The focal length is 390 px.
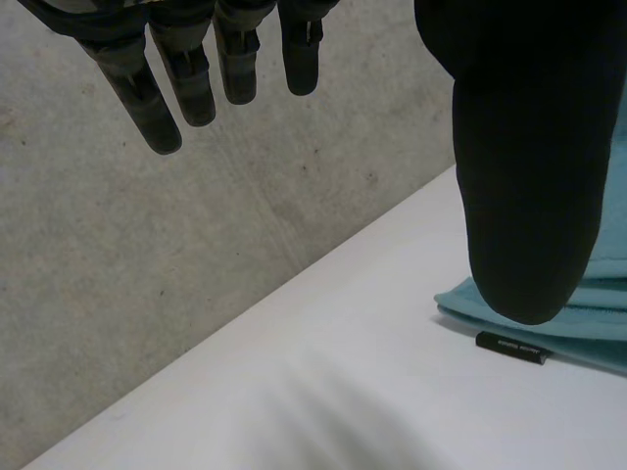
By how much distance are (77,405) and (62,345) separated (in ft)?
0.301

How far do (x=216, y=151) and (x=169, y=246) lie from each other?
16.7cm

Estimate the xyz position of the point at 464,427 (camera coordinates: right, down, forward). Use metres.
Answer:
(0.098, 0.123, 0.248)

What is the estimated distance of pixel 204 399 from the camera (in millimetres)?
443

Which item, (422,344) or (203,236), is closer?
(422,344)

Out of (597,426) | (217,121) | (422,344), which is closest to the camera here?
(597,426)

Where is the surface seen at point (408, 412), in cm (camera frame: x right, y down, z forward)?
(6.9, 12.8, 28.1)

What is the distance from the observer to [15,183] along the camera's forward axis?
0.512m

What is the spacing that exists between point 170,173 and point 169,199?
0.039m

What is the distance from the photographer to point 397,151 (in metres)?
0.755

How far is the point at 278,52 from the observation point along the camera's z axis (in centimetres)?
65.3

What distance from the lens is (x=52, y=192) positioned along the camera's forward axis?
0.529m

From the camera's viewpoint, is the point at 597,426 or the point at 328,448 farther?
the point at 328,448

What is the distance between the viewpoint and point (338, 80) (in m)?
0.700

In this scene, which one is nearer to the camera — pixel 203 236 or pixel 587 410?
pixel 587 410

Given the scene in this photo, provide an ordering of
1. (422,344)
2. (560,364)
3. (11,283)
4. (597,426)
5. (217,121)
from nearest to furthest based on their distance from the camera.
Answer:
(597,426), (560,364), (422,344), (11,283), (217,121)

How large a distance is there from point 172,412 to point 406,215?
1.502 feet

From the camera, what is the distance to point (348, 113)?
0.709 meters

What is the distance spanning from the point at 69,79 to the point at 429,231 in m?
0.549

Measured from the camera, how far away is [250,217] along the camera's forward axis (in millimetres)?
642

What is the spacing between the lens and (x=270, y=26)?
64.6 centimetres

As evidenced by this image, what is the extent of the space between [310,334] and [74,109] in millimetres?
452

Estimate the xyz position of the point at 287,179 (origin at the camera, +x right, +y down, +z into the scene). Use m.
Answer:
(-0.047, -0.101, 0.666)
